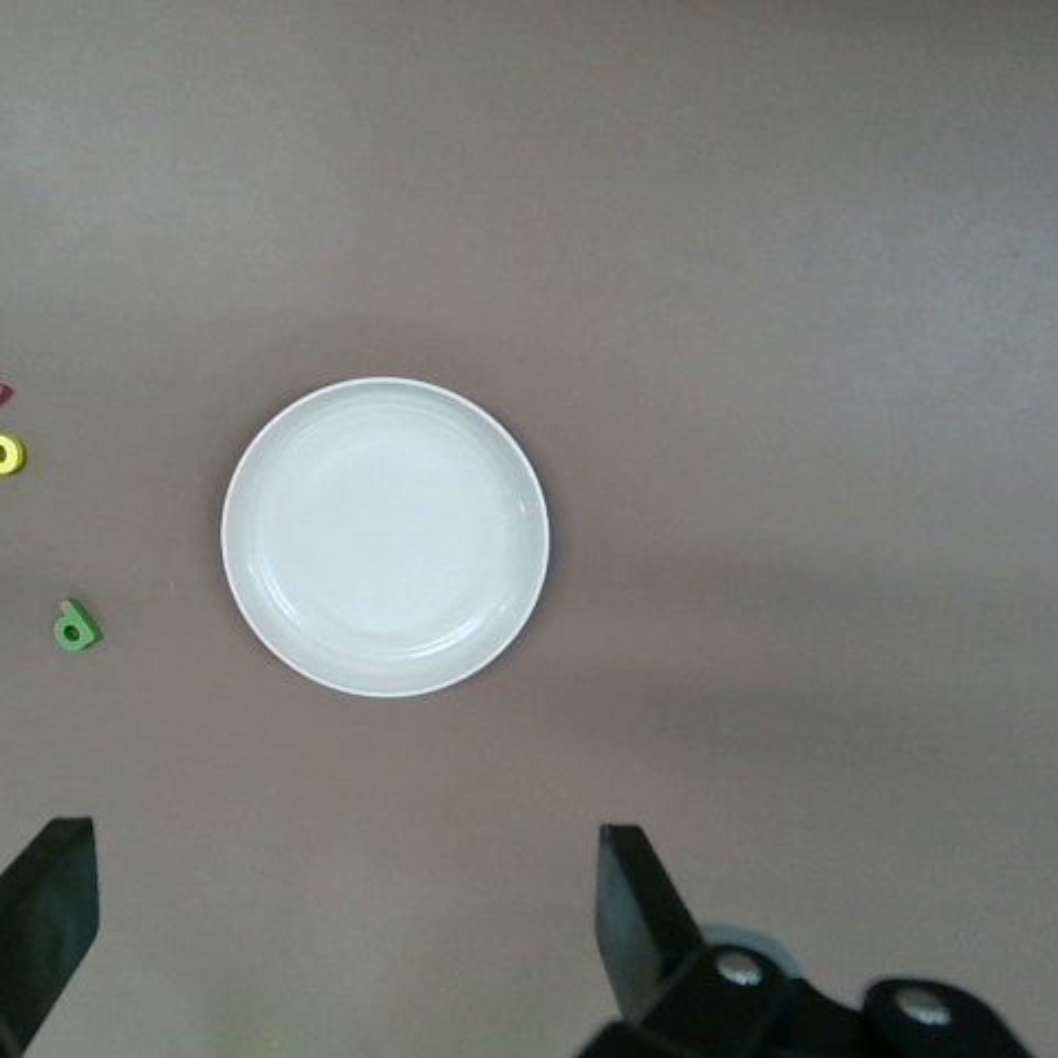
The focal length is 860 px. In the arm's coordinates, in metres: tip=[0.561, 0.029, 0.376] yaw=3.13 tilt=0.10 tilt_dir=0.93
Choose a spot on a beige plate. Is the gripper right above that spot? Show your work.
Beige plate: pixel (384, 536)
Spot straight below the gripper: (422, 510)
Error right in the picture ≈ -0.025 m
Error up in the picture ≈ -0.016 m
Picture right, in the arm's axes = (cos(yaw), sin(yaw)) = (cos(3.13), sin(3.13)) = (-1.000, 0.012)
Picture up, in the arm's axes = (-sin(yaw), cos(yaw)) = (-0.012, -1.000)
Move = error right · picture right + error up · picture up = -0.025 · (-1.000, 0.012) + (-0.016) · (-0.012, -1.000) = (0.025, 0.016) m
Target = tip + move = (0.561, 0.029) + (0.025, 0.016) = (0.586, 0.045) m
Length of the move = √(0.025² + 0.016²) = 0.030 m
Lined up (within 0.02 m)? 0.030 ≥ 0.02, so no
